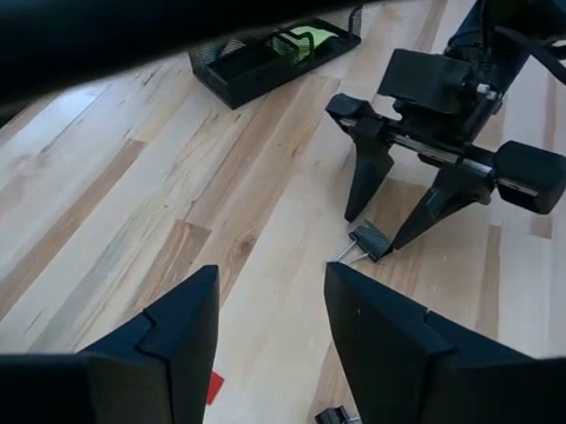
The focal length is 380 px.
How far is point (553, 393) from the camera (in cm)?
3.8
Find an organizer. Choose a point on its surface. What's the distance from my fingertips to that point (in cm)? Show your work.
Where the fingertips would meet: pixel (275, 283), depth ≈ 11.0 cm
Organizer: pixel (243, 65), depth ≈ 48.9 cm
Ahead = object depth − fingertip depth = 48.9 − 11.0 = 37.9 cm
Right of the fingertips ≈ -0.6 cm
Down from the fingertips ≈ -21.3 cm
Straight-line distance = √(ahead² + right² + down²) = √(37.9² + (-0.6)² + (-21.3)²) = 43.5 cm
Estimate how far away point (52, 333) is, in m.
0.318
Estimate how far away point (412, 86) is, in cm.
25.4
